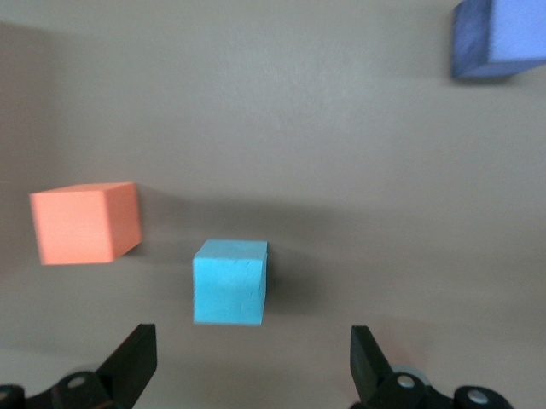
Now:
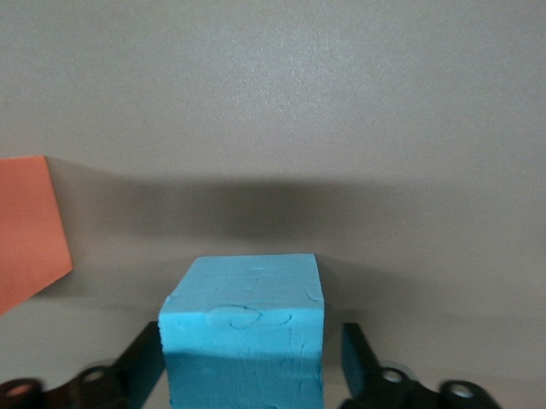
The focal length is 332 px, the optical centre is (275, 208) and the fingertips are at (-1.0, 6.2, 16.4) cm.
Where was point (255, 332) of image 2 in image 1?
[233, 269]
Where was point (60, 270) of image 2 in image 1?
[137, 241]
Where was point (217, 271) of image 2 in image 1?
[218, 245]
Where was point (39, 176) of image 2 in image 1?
[132, 193]
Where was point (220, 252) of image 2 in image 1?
[220, 237]
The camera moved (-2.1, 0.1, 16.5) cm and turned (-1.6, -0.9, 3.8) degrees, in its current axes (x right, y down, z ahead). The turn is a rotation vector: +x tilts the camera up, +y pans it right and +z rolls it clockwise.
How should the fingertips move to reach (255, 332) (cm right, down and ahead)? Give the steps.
Match in image 1: (233, 269)
Lens distortion: small
Corrected for the turn = (233, 269) rotated by (1.6, 0.9, -3.8) degrees = (242, 262)
Shift in y = 262 − 332 = -70 px
Pixels from centre = 262 − 208 = 54 px
Depth = (focal length × move down − pixels from centre × move ahead) / shift = (332 × 0.1 − 54 × 16.5) / (-70) = (33.2 − 891) / (-70) = -857.8 / (-70) = 12.3 cm
Right of the camera = (x − centre x) × depth / focal length = (255 − 275) × 12.3 / 332 = -0.7 cm
Down from the camera = (y − centre y) × depth / focal length = (332 − 208) × 12.3 / 332 = 4.6 cm
Offset = (right, down, depth) − fingertips = (-0.7, 4.6, 12.3) − (-1.0, 6.2, 16.4) = (0.3, -1.6, -4.1) cm
Between the fingers? no
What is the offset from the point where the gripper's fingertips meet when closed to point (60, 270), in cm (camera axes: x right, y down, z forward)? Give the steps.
Match in image 1: (137, 241)
Lens distortion: small
Corrected for the turn = (137, 241) rotated by (1.6, 0.9, -3.8) degrees = (146, 240)
Shift in x = 146 − 60 = 86 px
Pixels from centre = 146 − 275 = -129 px
Depth = (focal length × move right − pixels from centre × move ahead) / shift = (332 × (-2.1) − (-129) × 16.5) / 86 = (-697.2 − (-2128.5)) / 86 = 1431.3 / 86 = 16.6 cm
Right of the camera ≈ -10.9 cm
Down from the camera ≈ 3.2 cm
Offset = (right, down, depth) − fingertips = (-10.9, 3.2, 16.6) − (-1.0, 6.2, 16.4) = (-9.9, -3.0, 0.2) cm
Between the fingers? no
